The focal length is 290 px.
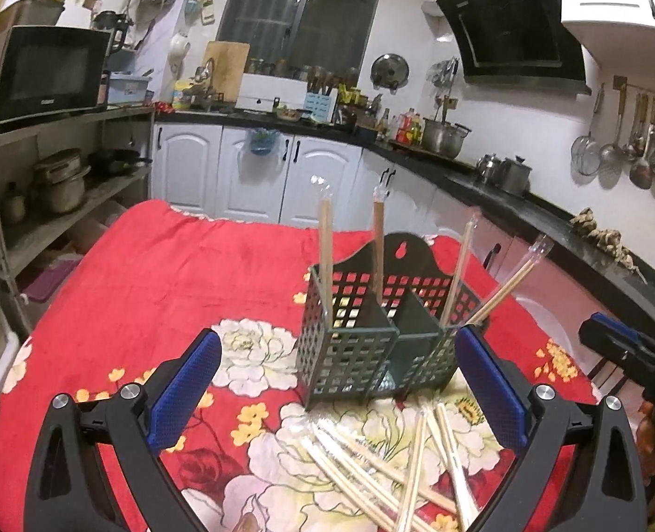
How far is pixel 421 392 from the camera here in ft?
0.965

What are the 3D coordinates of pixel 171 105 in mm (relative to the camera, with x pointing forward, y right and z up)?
(1587, -1117, 1127)

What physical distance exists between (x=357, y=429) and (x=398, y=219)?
1017 mm

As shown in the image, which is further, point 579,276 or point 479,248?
point 479,248

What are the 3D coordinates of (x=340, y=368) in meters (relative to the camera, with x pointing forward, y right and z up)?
(0.237, 0.011, -0.088)

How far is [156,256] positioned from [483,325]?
1.496ft

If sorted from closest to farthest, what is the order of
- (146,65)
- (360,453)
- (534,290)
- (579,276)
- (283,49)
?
(360,453)
(579,276)
(534,290)
(146,65)
(283,49)

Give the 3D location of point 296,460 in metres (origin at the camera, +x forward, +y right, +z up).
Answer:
(0.202, -0.027, -0.165)

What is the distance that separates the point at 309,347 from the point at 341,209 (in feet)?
5.154

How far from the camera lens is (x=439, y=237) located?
69.8 centimetres

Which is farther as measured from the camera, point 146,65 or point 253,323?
point 146,65

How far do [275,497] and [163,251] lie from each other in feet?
1.287

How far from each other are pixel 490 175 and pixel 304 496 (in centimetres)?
132.5

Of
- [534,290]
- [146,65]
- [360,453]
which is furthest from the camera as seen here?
[146,65]

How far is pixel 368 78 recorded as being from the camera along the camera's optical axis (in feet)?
6.013

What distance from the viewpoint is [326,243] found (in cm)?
25.4

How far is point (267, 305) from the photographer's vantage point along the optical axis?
370 mm

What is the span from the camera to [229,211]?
166.5cm

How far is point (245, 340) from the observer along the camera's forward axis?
0.308 m

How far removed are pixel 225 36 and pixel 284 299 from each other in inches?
89.38

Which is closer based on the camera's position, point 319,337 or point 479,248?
point 319,337

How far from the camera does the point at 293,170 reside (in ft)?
5.207

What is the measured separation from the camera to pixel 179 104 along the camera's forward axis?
159.2 centimetres
